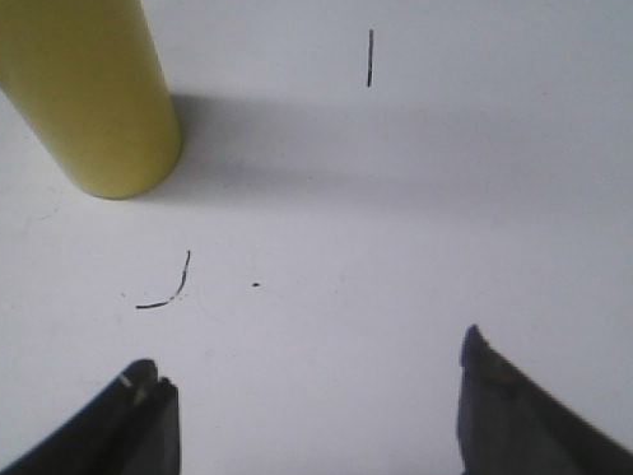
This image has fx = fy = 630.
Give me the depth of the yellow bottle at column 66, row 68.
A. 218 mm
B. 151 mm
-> A. 218 mm
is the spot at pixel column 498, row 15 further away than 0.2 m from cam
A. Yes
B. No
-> A. Yes
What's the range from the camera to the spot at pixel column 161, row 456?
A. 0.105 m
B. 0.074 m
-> A. 0.105 m
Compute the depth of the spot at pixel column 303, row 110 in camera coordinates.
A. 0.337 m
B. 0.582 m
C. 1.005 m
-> A. 0.337 m
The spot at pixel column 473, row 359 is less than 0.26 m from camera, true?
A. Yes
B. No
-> A. Yes
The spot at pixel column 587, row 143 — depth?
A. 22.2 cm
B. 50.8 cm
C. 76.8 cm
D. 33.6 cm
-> D. 33.6 cm
